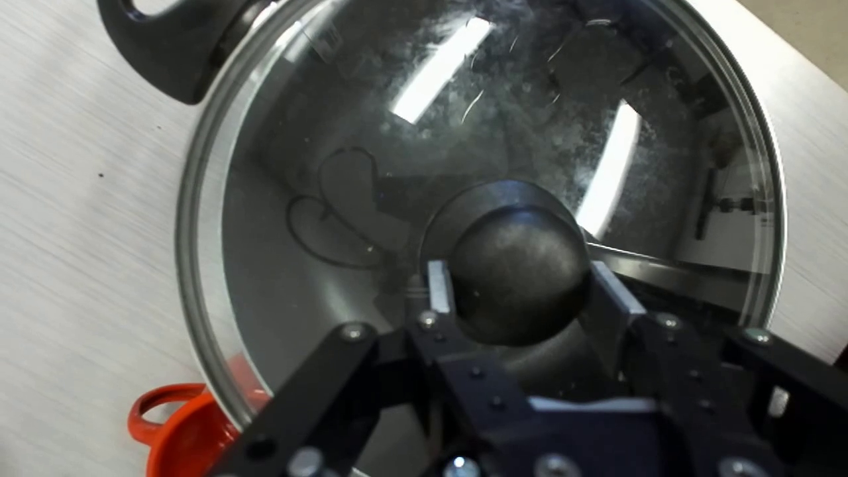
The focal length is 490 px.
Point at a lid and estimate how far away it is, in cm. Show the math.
Pixel: (399, 103)
Edges: (178, 229), (763, 116)
Size in the image = √((763 − 178)² + (229 − 116)²) = 596 px
True size ≈ 24.5 cm
Depth = focal length × true size / size in the image = 490 × 24.5 / 596 = 20.1 cm
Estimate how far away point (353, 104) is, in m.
0.203
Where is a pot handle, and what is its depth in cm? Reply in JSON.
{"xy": [175, 44], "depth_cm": 18.3}
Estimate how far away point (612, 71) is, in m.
0.213
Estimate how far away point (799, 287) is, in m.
0.347
